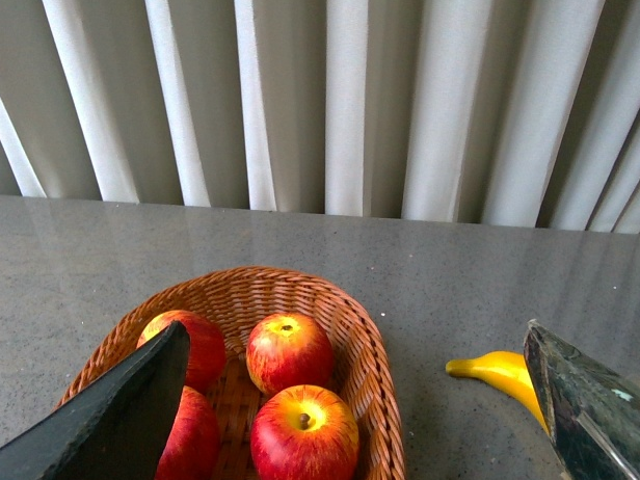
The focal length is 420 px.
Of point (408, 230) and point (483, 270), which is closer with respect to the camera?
point (483, 270)

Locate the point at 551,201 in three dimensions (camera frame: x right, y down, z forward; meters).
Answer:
(0.365, -0.061, 0.655)

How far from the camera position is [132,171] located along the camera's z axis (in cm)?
68.7

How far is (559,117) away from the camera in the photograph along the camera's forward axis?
55.0cm

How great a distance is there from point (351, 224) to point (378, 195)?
6.8 centimetres

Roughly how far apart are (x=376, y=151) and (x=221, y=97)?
0.248 meters

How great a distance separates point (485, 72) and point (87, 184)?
68.7cm

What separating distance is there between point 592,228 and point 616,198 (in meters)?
0.057

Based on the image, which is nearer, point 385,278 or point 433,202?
point 385,278

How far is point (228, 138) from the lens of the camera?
2.178ft

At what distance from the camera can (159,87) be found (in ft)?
2.097

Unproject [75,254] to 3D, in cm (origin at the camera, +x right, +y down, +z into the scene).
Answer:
(-35.3, 2.0, 58.9)

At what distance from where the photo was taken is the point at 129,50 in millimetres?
610

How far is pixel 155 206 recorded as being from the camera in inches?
28.26

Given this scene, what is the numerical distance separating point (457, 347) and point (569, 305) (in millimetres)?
169

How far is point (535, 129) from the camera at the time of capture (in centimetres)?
57.0

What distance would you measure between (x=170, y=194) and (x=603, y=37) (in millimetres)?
690

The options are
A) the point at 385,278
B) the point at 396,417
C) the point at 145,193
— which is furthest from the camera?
the point at 145,193

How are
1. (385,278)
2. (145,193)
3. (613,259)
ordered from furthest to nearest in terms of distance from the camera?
(145,193) > (613,259) > (385,278)

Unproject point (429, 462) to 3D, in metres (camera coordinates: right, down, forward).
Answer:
(0.087, 0.177, 0.324)

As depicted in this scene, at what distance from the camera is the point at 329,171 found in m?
0.648

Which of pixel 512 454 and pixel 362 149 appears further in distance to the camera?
pixel 362 149

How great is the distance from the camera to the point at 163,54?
1.863ft
